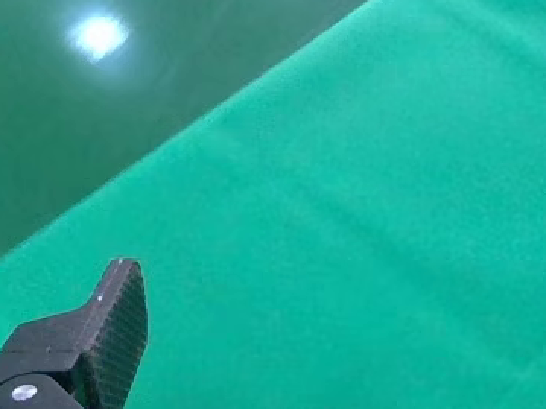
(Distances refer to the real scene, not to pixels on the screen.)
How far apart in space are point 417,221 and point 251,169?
13.5 cm

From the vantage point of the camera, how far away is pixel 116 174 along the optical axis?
522 millimetres

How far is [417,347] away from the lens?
455mm

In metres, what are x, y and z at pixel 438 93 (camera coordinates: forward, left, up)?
(0.572, -0.144, 0.096)

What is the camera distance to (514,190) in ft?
1.71

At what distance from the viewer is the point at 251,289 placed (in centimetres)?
47.5

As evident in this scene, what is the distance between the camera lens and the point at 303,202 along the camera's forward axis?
512 mm

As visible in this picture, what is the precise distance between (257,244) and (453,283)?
148mm

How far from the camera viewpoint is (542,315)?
0.47 meters

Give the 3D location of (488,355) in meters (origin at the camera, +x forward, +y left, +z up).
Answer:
(0.453, -0.153, -0.107)

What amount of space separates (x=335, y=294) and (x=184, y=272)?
110 mm

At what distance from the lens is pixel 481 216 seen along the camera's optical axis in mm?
510

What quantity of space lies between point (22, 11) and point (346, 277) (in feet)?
1.22

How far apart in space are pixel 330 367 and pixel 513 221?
0.620ft

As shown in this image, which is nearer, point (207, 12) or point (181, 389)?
point (181, 389)

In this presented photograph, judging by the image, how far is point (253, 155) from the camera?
533 millimetres

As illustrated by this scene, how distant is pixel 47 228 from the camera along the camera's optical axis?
495mm

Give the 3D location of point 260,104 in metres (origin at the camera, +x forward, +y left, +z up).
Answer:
(0.560, 0.009, 0.083)

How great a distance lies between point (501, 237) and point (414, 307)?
0.308 feet
